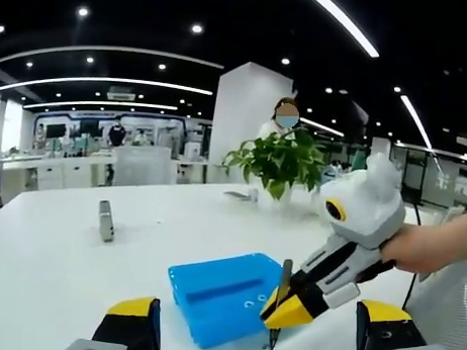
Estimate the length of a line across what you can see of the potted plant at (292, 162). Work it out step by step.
True size ~ 32.6 cm
Edge pixels: (243, 175), (322, 155)
Size in the image = sqrt((322 - 243)**2 + (175 - 155)**2) = 81 px
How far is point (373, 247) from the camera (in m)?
0.176
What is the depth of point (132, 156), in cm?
140.3
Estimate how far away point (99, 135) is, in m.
3.782
